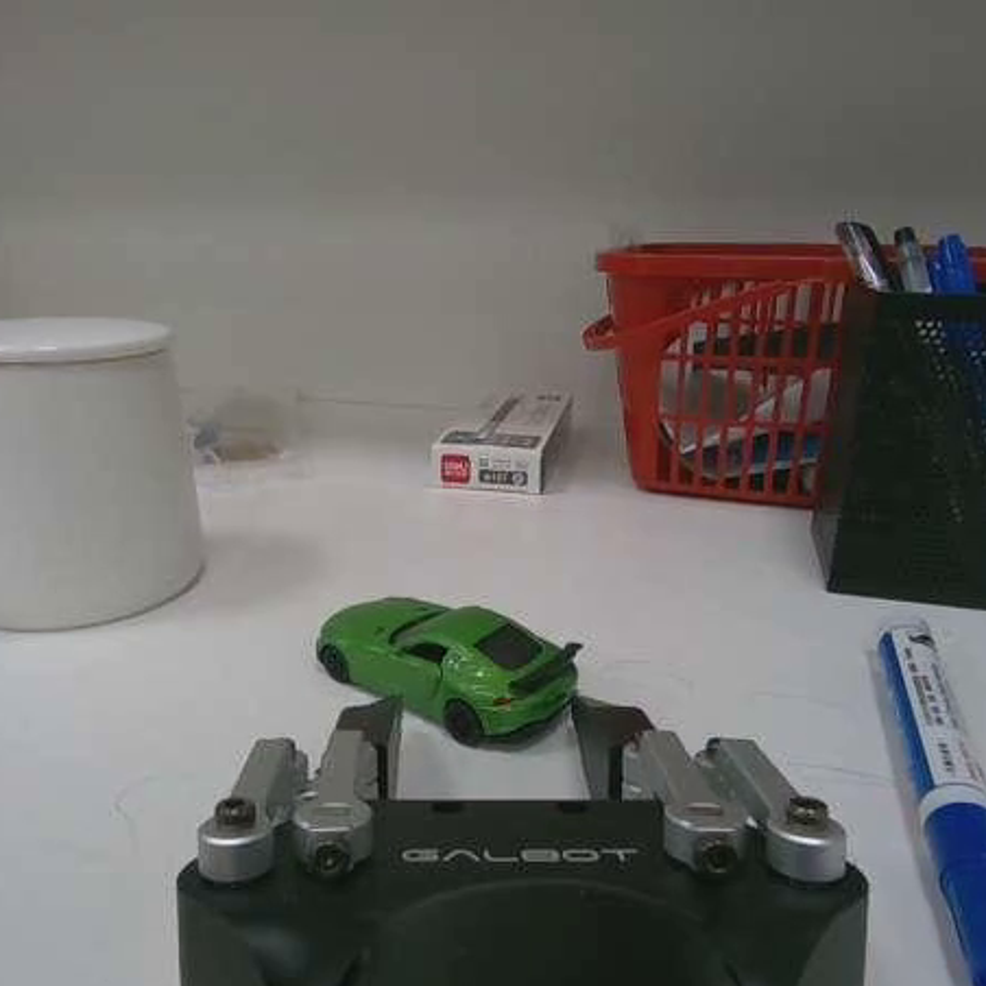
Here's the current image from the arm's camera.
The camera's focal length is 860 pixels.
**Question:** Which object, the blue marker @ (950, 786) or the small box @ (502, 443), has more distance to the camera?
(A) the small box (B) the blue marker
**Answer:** (A) the small box

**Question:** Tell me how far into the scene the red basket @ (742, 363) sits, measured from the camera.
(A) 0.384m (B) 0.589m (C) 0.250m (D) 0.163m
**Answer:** (A) 0.384m

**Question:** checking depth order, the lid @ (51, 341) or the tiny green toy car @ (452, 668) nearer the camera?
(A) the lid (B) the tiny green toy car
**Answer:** (B) the tiny green toy car

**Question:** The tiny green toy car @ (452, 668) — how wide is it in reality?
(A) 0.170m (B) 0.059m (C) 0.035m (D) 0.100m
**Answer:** (C) 0.035m

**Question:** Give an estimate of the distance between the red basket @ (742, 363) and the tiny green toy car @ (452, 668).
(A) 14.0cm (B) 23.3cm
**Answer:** (B) 23.3cm

